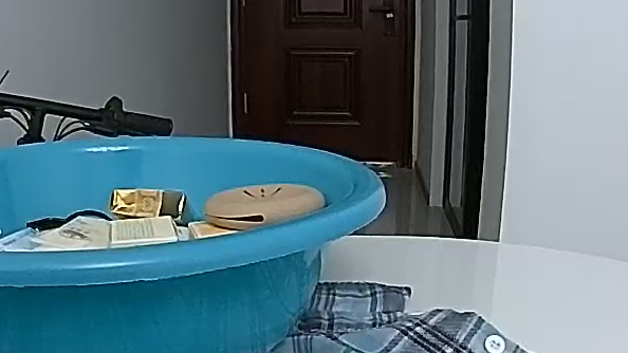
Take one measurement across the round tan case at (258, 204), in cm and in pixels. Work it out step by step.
True size ≈ 7.8 cm
Edge pixels: (204, 215), (322, 193)
Size in pixels = √((322 - 204)² + (215 - 193)²) = 120 px
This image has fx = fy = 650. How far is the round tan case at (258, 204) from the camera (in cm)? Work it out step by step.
Distance from the camera = focal length · true size / size in pixels = 650 · 7.8 / 120 = 42.2 cm
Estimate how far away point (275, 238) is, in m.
0.279
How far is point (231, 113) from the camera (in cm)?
435.1
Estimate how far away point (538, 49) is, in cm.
147.4
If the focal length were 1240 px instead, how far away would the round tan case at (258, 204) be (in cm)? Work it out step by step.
Distance from the camera = focal length · true size / size in pixels = 1240 · 7.8 / 120 = 80.6 cm
